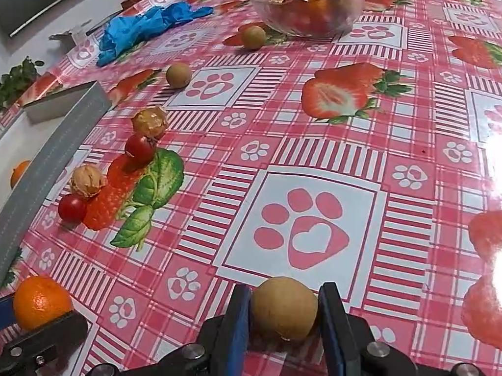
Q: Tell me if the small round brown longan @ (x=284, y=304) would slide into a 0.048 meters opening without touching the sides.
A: Yes.
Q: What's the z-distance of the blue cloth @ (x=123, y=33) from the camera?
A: About 0.378 meters.
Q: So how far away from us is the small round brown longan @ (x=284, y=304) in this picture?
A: About 0.106 meters.
